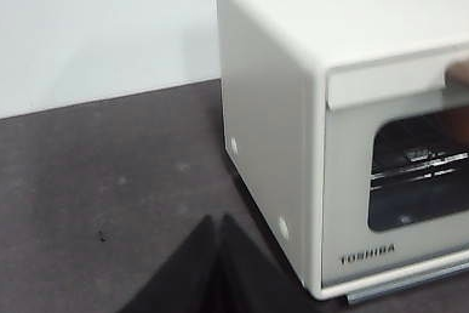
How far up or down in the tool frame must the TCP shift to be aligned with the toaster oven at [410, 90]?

Down: 3.7 cm

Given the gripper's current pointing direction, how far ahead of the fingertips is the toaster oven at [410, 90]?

19.7 cm

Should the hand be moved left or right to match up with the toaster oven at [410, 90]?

Right

